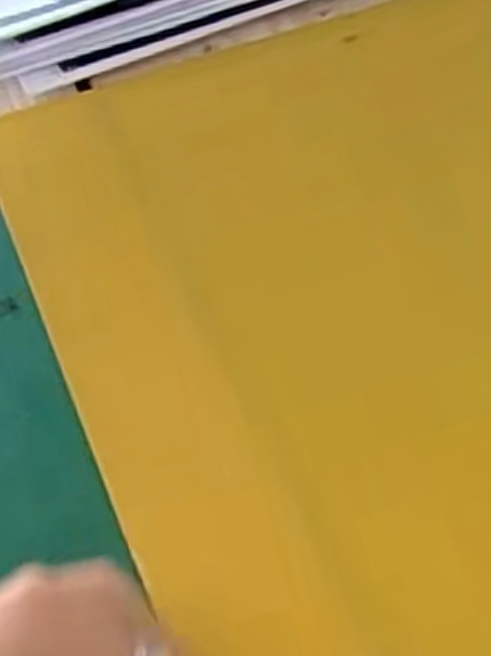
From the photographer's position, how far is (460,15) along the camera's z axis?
0.419m

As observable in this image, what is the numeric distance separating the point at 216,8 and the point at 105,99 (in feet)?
0.185

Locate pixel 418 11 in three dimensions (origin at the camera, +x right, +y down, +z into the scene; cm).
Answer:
(6.8, -12.4, 41.7)

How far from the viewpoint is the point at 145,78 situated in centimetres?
39.9

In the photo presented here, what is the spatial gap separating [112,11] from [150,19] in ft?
0.047

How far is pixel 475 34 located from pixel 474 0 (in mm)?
20

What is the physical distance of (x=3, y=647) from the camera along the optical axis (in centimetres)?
20.4

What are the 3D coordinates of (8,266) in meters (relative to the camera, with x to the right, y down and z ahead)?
(-0.308, -0.083, 1.445)

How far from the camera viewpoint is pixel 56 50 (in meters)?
0.397

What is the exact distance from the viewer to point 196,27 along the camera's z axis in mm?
404

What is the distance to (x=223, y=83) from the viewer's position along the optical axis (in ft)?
1.295

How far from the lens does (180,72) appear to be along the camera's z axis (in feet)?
1.316

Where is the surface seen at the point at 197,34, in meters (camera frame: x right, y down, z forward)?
(-0.018, -0.111, 0.406)

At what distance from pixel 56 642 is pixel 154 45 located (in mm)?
257

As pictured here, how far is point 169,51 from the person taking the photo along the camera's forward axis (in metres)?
0.407

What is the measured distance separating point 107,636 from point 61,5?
0.860 feet

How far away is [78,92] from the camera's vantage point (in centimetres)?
39.2
